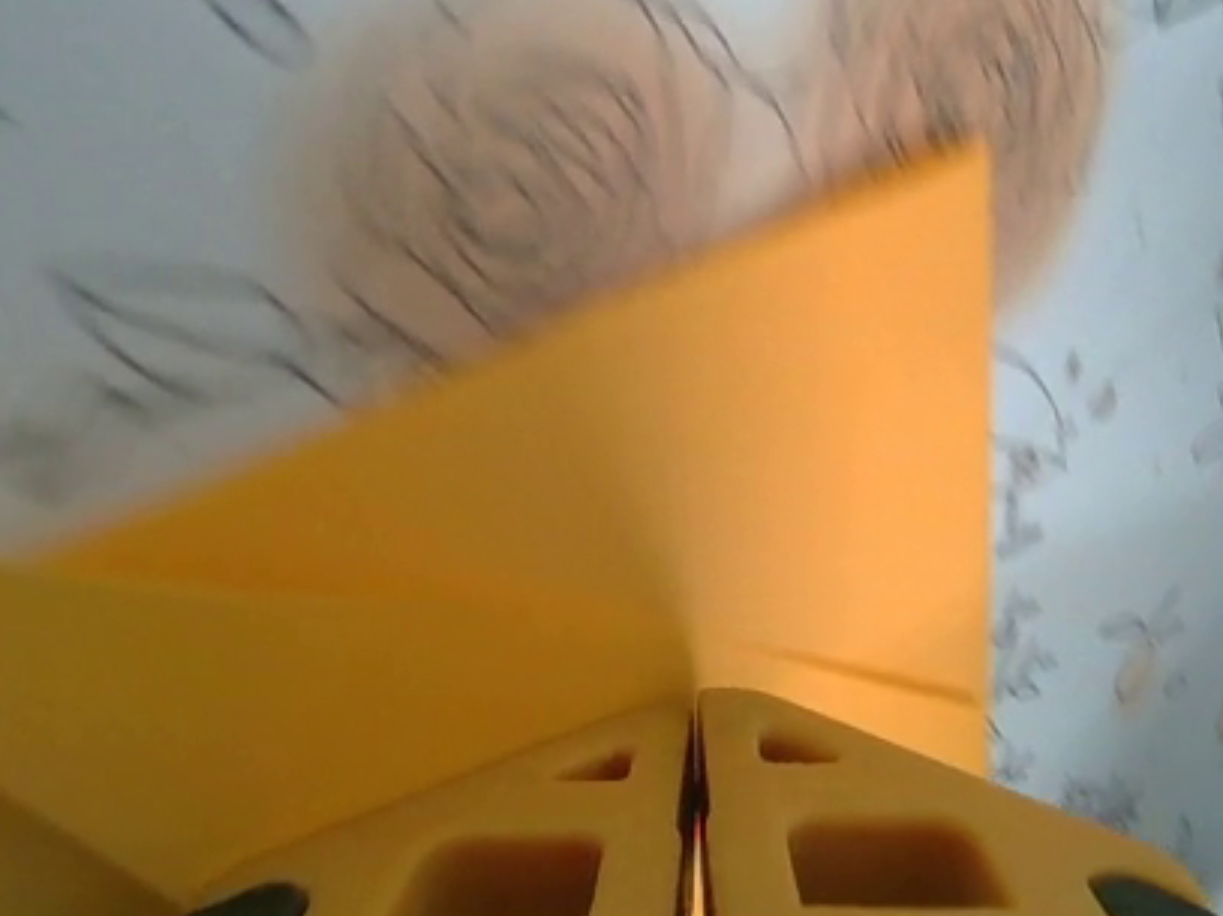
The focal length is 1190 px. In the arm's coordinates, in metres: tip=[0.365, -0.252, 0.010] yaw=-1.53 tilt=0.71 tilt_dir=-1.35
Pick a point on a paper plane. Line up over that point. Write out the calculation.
Paper plane: at (713, 464)
Spot straight below the gripper: (679, 742)
Gap right in the image ~ 0.003 m
Gap up in the image ~ 0.025 m
Image right, in the arm's axes = (cos(yaw), sin(yaw)) = (cos(-1.53), sin(-1.53)) = (0.041, -0.999)
Image up, in the arm's axes = (-sin(yaw), cos(yaw)) = (0.999, 0.041)
Move = gap right * image right + gap up * image up = 0.003 * (0.041, -0.999) + 0.025 * (0.999, 0.041) = (0.025, -0.002) m
Target = tip + move = (0.365, -0.252) + (0.025, -0.002) = (0.390, -0.254) m
Length of the move = sqrt(0.025**2 + (-0.002)**2) = 0.025 m
Already lined up (within 0.02 m)? 0.025 >= 0.02, so no
